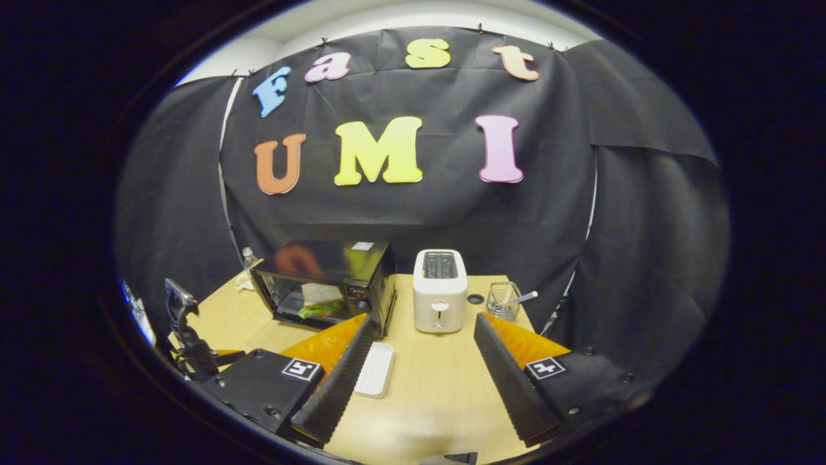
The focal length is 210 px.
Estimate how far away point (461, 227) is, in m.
0.740
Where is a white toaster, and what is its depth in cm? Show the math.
Position in the image: (440, 276)
Edges: (413, 290), (466, 290)
Apparent size = 466 − 413 = 53 px
Actual size ≈ 10.6 cm
Distance = focal length × actual size / apparent size = 210 × 10.6 / 53 = 42.0 cm
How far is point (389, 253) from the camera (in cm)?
53.5
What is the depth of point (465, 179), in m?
0.686
